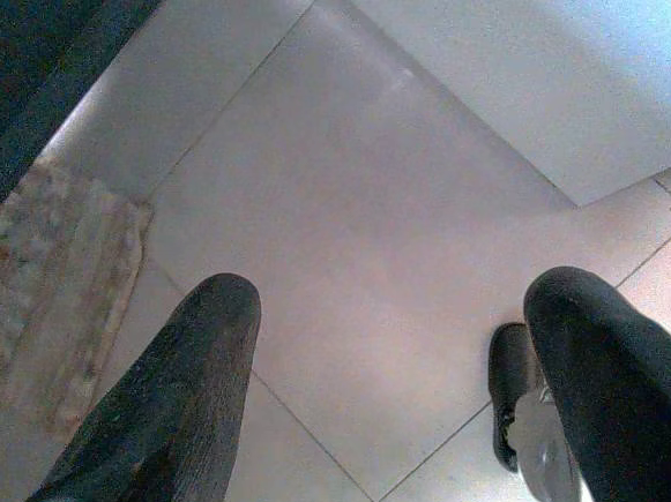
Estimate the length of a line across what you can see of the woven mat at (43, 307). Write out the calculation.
True span ≈ 36.8 cm
Edges: (9, 411), (86, 178)
Apparent span = sqrt((86 - 9)^2 + (411 - 178)^2) = 245 px
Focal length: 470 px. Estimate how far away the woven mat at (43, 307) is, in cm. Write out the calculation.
Depth = focal length * true span / apparent span = 470 * 36.8 / 245 = 70.6 cm
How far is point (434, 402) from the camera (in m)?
0.641
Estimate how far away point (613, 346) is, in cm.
7.4
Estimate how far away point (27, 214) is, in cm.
71.5
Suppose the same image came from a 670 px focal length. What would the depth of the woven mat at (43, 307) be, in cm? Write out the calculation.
Depth = focal length * true span / apparent span = 670 * 36.8 / 245 = 100.6 cm
